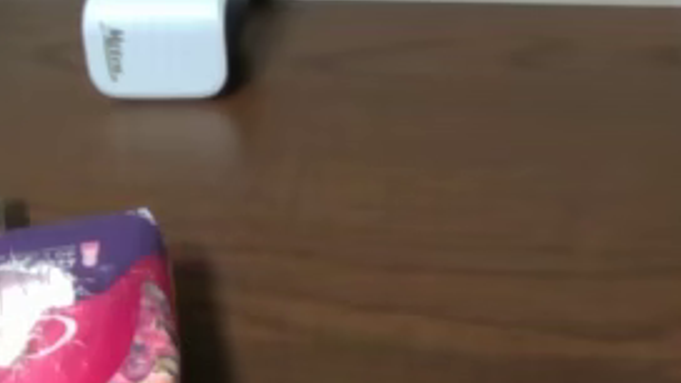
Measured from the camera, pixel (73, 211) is 412 mm away.
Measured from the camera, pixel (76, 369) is 251 mm away.
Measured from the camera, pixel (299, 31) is 571 mm away.
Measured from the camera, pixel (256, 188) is 417 mm away.
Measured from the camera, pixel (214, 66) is 477 mm away.
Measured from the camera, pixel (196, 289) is 360 mm away.
